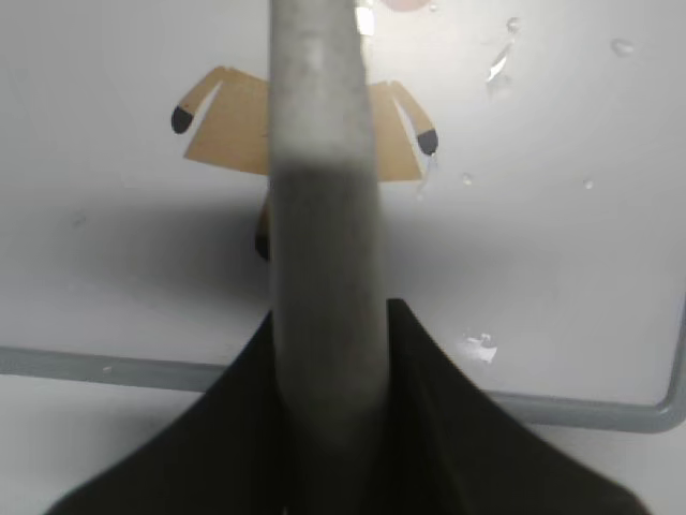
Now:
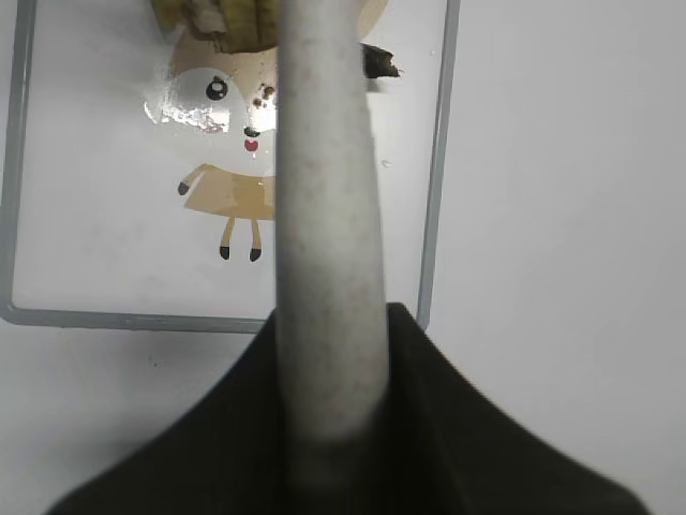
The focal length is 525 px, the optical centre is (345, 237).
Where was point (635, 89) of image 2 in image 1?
out of view
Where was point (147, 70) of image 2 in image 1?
out of view
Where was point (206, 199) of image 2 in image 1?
[224, 139]
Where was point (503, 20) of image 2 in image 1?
out of view
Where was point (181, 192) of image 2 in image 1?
[178, 127]
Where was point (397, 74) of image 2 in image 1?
out of view
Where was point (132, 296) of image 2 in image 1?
[103, 321]
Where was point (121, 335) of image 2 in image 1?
[97, 381]
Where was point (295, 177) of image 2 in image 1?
moved
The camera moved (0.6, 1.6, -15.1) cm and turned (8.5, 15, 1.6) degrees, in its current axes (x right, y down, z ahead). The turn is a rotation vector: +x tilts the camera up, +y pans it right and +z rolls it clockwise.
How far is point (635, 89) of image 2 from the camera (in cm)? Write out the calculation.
In image 1: out of view, so can't triangulate
Depth ≈ 32.7 cm
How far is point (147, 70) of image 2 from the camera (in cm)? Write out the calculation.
In image 1: out of view, so can't triangulate
Depth ≈ 26.8 cm
